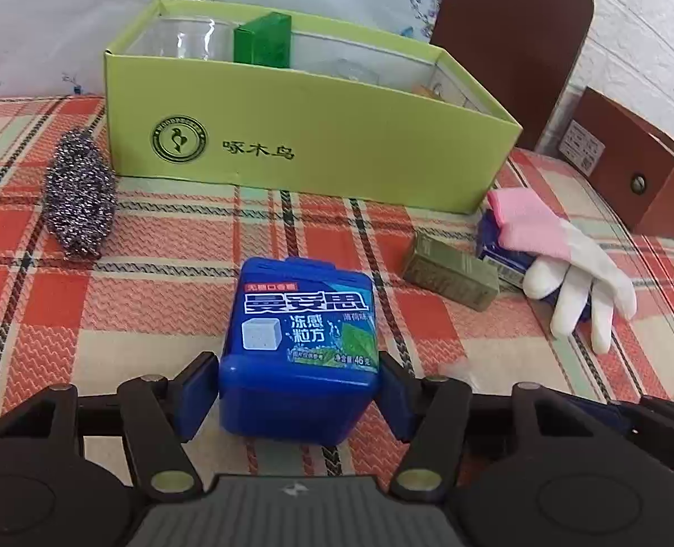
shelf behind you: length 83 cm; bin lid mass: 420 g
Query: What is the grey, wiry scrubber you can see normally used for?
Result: It's normally used for scouring stuck-on food and grime off pots and pans.
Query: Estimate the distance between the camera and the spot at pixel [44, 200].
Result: 18.0cm.
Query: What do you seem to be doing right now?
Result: I seem to be gripping a blue plastic container that's on the table between my fingers.
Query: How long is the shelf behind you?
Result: The shelf behind me is 83 cm long.
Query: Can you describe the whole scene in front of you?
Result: I'm looking at a table covered with a red and cream plaid cloth, with a blue container between my gripper fingers. Behind it is an open yellow-green box with a bird logo, and a metal scourer lies to the left. To the right are a small olive green box, a white and pink glove on top of a dark blue box, and a brown box near a white wall.
